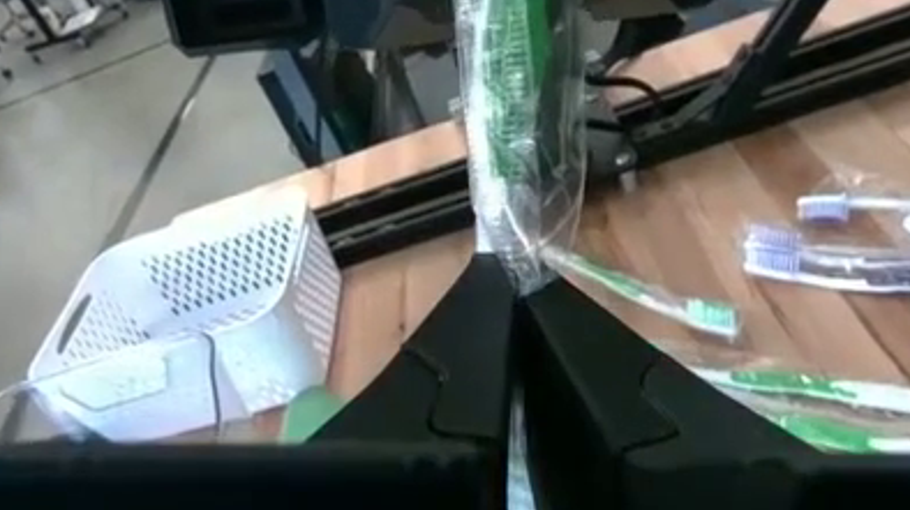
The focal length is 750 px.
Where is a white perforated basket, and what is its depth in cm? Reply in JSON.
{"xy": [197, 356], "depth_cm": 46.3}
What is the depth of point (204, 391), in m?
0.484
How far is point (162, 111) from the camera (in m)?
3.816
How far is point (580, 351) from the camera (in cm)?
7.6
